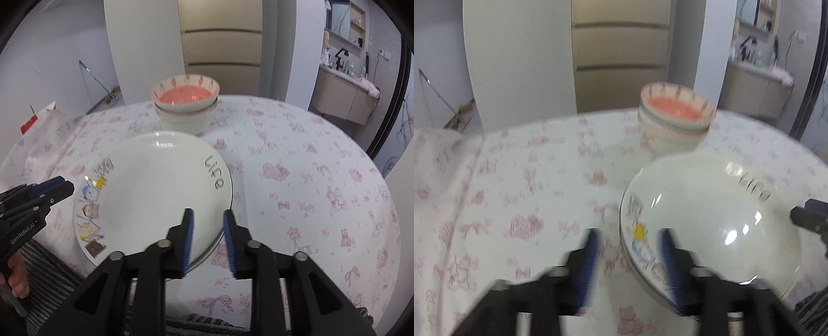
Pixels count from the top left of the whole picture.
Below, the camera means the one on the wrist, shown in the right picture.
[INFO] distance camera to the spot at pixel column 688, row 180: 248 millimetres.
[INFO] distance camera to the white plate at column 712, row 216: 224 millimetres.
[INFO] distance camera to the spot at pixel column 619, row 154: 341 millimetres.
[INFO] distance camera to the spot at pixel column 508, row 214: 234 millimetres.
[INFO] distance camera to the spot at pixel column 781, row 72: 1212 millimetres.
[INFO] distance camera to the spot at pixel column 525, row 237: 209 millimetres.
